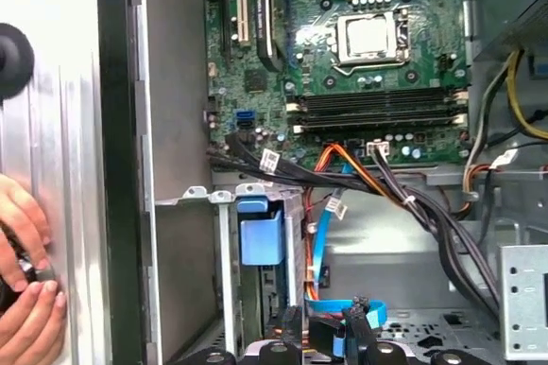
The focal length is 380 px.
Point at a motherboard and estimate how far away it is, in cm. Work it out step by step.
Location: (336, 41)
Edges: (207, 55), (465, 55)
Apparent size = 465 - 207 = 258 px
Real size ≈ 24.5 cm
Distance from the camera = focal length · real size / apparent size = 380 · 24.5 / 258 = 36.1 cm
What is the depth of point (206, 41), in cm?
37.2
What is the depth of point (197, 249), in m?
0.336
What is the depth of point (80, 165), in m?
0.407
